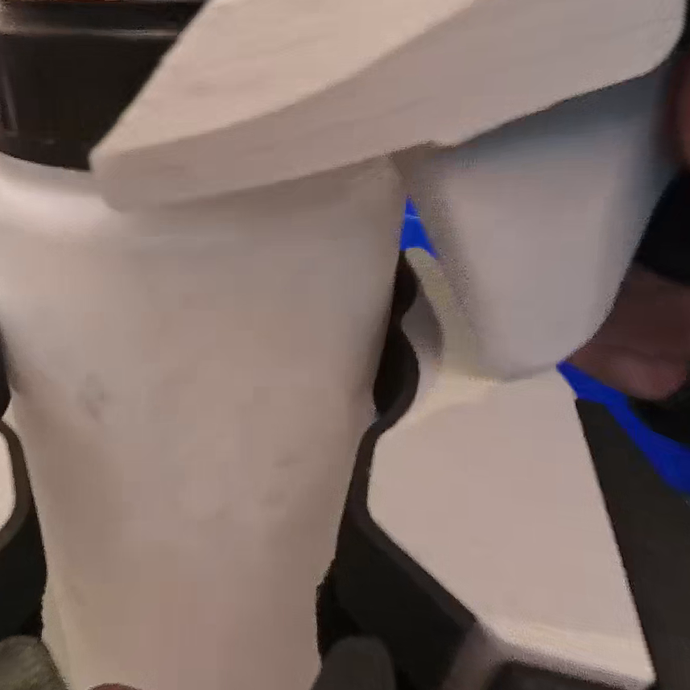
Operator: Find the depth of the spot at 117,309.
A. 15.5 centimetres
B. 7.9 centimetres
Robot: B
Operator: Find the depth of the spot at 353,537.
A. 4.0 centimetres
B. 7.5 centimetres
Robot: B
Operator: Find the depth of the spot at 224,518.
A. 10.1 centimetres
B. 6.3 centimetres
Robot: A
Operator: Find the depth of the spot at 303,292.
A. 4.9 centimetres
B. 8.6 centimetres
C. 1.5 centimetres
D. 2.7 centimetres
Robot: B
